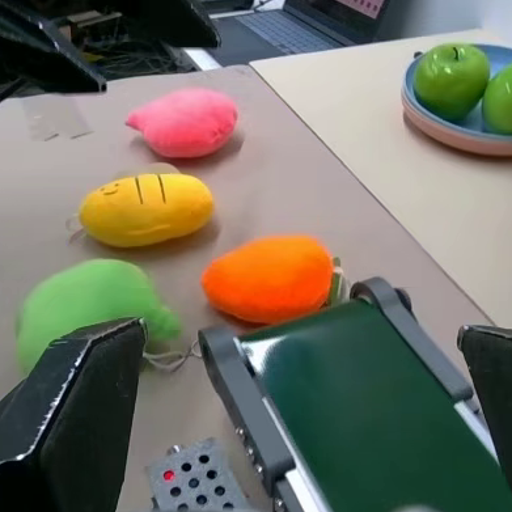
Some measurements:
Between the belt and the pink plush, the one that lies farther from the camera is the pink plush.
